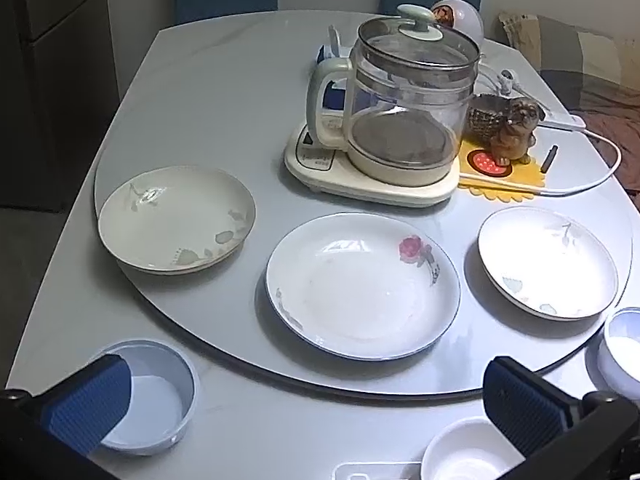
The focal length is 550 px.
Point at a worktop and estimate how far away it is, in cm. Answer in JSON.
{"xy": [237, 84], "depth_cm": 97.1}
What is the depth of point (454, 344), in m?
0.559
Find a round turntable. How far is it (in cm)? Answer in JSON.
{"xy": [193, 127], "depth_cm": 84.9}
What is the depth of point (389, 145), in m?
0.651
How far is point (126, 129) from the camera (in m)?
0.835
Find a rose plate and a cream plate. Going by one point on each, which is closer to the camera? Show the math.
Rose plate: pixel (362, 285), depth ≈ 58.4 cm
Cream plate: pixel (177, 218), depth ≈ 68.2 cm
Depths: 58.4 < 68.2
Closer to the camera: rose plate
